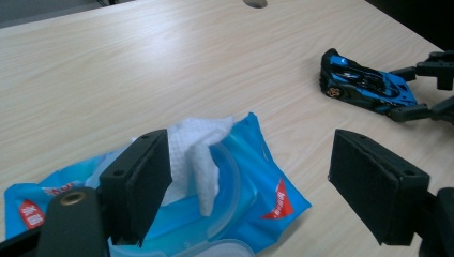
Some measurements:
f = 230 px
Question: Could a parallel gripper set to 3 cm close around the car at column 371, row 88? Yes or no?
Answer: no

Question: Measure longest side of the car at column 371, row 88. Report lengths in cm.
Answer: 12.9 cm

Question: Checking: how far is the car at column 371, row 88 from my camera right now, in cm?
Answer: 31.9 cm

